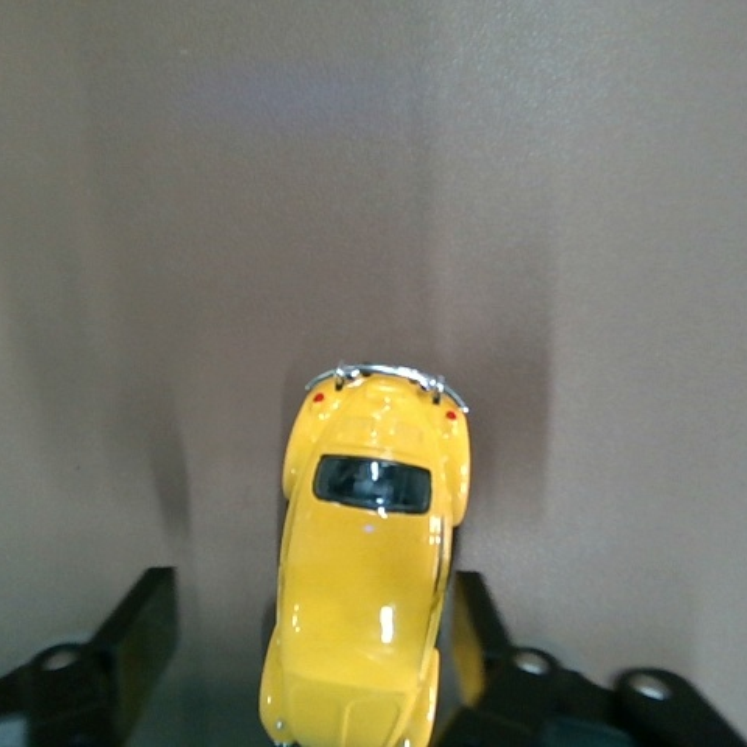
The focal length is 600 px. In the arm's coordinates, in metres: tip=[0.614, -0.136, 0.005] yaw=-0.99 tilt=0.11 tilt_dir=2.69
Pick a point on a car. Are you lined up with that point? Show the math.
Car: at (363, 609)
Going straight down, the gripper lands at: (318, 595)
Offset right in the image ≈ 0.015 m
Offset up in the image ≈ 0.013 m (measured in the arm's xy plane; from this camera angle, the point appears below the landing spot)
Image right, in the arm's axes = (cos(yaw), sin(yaw)) = (cos(-0.99), sin(-0.99)) = (0.549, -0.836)
Image up, in the arm's axes = (-sin(yaw), cos(yaw)) = (0.836, 0.549)
Move = offset right · image right + offset up · image up = 0.015 · (0.549, -0.836) + 0.013 · (0.836, 0.549) = (0.019, -0.005) m
Target = tip + move = (0.614, -0.136) + (0.019, -0.005) = (0.633, -0.141) m
Distance to move = √(0.019² + (-0.005)²) = 0.01965 m
Lined up (within 0.02 m)? 0.01965 < 0.02, so yes
